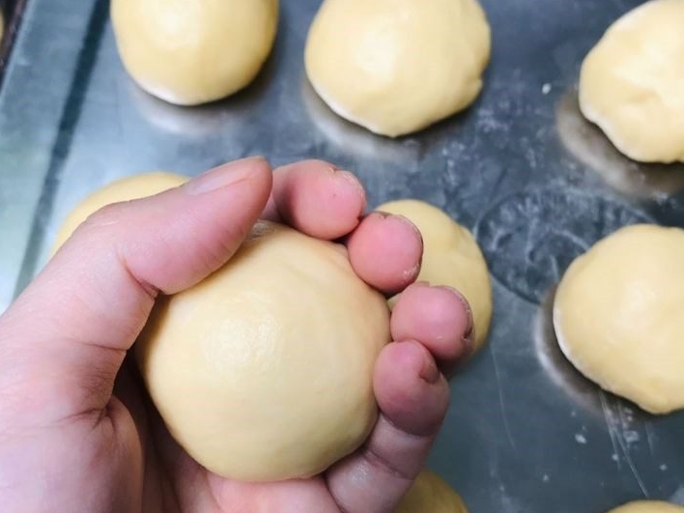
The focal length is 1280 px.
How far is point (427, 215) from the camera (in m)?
0.418
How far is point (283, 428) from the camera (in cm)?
30.0
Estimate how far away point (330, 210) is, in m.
0.313
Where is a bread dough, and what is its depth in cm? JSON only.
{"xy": [269, 357], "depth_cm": 29.5}
